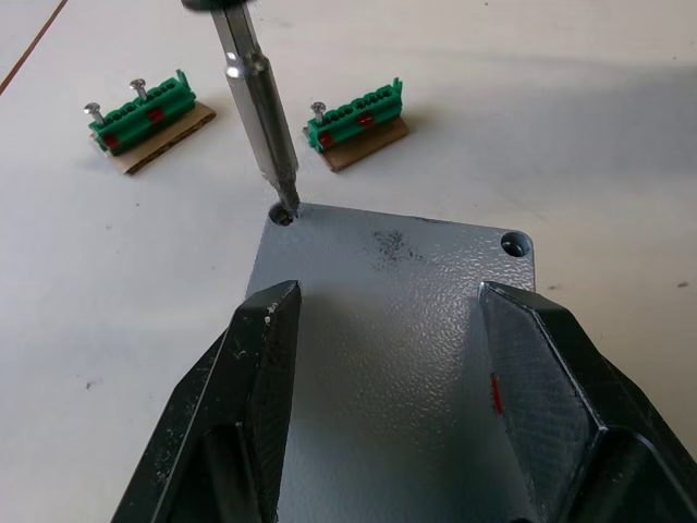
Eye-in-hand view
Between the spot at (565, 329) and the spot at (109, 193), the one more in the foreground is the spot at (565, 329).
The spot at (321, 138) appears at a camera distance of 19cm.
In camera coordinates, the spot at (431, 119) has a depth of 21cm.
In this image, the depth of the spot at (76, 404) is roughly 14cm.
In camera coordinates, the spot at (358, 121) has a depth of 19cm.
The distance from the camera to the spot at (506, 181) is 19cm.
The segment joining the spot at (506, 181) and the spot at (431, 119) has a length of 5cm.
